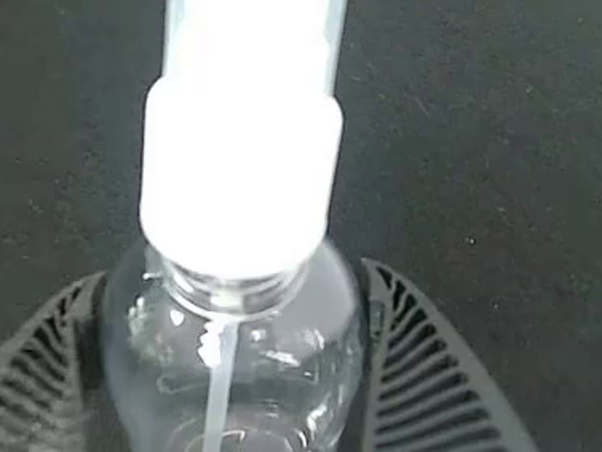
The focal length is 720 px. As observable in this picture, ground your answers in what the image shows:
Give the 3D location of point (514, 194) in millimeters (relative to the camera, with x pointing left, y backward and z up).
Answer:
(-76, -262, 12)

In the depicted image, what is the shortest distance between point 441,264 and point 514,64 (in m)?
0.11

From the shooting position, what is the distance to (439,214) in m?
0.25

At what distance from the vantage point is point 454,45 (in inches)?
11.91

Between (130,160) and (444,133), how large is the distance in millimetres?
116

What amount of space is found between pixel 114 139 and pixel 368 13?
12.8 cm

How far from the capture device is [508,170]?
10.53 inches

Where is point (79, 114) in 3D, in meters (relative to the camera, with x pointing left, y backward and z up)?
(0.079, -0.252, 0.040)

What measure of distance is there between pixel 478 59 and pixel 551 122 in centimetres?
4.0

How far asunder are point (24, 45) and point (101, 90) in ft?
0.12

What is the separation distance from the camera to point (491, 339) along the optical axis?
227mm

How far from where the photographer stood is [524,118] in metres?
0.28

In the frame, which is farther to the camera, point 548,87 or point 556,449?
point 548,87

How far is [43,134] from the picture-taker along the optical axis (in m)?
0.25

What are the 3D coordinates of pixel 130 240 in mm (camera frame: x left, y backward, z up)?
(54, -228, -5)

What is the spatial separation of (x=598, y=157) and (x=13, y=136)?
214 mm

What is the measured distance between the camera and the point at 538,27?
317 millimetres

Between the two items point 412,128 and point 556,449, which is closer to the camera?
point 556,449

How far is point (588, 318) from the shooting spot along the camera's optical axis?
237 mm

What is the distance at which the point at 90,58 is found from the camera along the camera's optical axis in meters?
0.27
